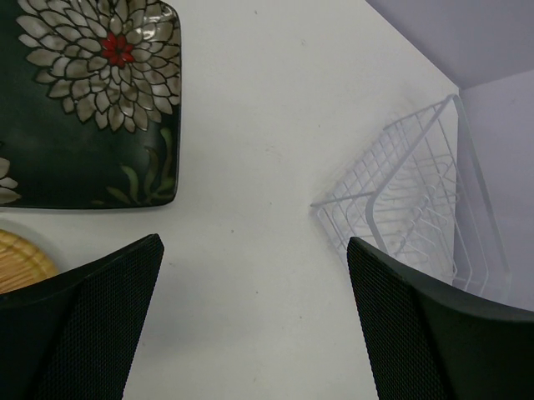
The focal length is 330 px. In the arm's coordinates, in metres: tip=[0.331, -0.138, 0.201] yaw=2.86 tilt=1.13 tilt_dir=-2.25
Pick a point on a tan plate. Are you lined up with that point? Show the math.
Tan plate: at (25, 266)
Going straight down, the gripper lands at: (129, 236)
Error right in the image ≈ -0.077 m
Error up in the image ≈ -0.022 m
Image right, in the arm's axes = (cos(yaw), sin(yaw)) = (cos(2.86), sin(2.86)) = (-0.961, 0.278)
Image up, in the arm's axes = (-sin(yaw), cos(yaw)) = (-0.278, -0.961)
Move = error right × image right + error up × image up = -0.077 × (-0.961, 0.278) + (-0.022) × (-0.278, -0.961) = (0.080, 0.000) m
Target = tip + move = (0.331, -0.138) + (0.080, 0.000) = (0.411, -0.138) m
Length of the move = √(0.080² + 0.000²) = 0.080 m
Lined up (within 0.02 m)? 0.080 ≥ 0.02, so no
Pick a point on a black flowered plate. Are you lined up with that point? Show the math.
Black flowered plate: at (92, 75)
Going straight down, the gripper lands at: (129, 236)
Error right in the image ≈ -0.042 m
Error up in the image ≈ 0.136 m
Image right, in the arm's axes = (cos(yaw), sin(yaw)) = (cos(2.86), sin(2.86)) = (-0.961, 0.278)
Image up, in the arm's axes = (-sin(yaw), cos(yaw)) = (-0.278, -0.961)
Move = error right × image right + error up × image up = -0.042 × (-0.961, 0.278) + 0.136 × (-0.278, -0.961) = (0.003, -0.142) m
Target = tip + move = (0.331, -0.138) + (0.003, -0.142) = (0.334, -0.280) m
Length of the move = √(0.003² + (-0.142)²) = 0.142 m
Lined up (within 0.02 m)? 0.142 ≥ 0.02, so no
